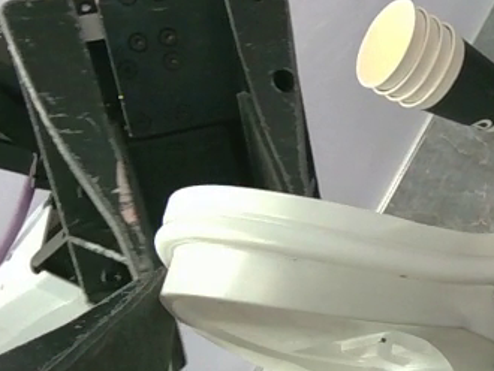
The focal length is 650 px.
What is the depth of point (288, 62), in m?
0.21
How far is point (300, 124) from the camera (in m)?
0.20
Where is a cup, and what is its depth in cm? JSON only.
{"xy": [433, 75], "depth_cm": 60.7}
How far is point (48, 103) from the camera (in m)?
0.19
